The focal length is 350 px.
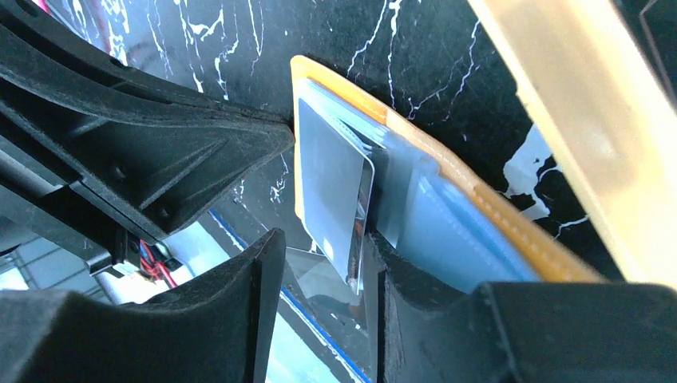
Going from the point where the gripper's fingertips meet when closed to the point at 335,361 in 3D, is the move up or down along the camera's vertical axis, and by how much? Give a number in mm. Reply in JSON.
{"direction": "down", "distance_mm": 132}

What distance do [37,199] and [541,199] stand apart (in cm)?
17.2

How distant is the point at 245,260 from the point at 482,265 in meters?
0.069

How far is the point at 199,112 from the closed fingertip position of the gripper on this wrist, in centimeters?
7.5

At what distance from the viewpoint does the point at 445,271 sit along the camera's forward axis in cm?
11.2

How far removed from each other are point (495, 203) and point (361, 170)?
2.00 inches

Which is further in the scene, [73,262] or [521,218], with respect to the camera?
[73,262]

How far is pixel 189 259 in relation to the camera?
1.906 ft

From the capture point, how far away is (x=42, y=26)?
0.127 meters

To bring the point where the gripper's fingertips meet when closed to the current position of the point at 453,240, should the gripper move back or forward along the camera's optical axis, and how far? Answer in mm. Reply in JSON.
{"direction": "back", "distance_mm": 43}

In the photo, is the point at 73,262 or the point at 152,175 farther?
the point at 73,262

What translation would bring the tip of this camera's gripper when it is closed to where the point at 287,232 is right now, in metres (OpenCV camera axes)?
(-0.030, 0.010, 0.104)

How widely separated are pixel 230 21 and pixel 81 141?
0.094m

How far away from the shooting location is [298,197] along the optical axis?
0.637 feet

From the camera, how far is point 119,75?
0.141 m

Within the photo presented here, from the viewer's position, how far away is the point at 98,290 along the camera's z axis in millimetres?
2079

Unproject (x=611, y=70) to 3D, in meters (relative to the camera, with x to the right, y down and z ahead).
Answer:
(0.059, -0.027, 0.074)

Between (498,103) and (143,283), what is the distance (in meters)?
0.831

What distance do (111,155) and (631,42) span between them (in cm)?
16.7

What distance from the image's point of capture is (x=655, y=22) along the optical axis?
2.79 inches

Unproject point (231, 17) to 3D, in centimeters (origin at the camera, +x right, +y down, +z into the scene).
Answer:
(-5.5, -9.0, 17.5)

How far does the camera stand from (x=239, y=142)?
0.164 m

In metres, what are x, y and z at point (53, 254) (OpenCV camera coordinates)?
(-1.804, 0.378, 2.158)

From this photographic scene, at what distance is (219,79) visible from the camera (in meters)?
0.214

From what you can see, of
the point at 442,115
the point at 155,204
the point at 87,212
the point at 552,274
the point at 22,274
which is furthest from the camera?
the point at 22,274

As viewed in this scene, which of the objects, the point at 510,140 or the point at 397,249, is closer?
the point at 510,140

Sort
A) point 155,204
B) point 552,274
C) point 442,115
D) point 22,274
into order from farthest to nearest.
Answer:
point 22,274
point 155,204
point 442,115
point 552,274
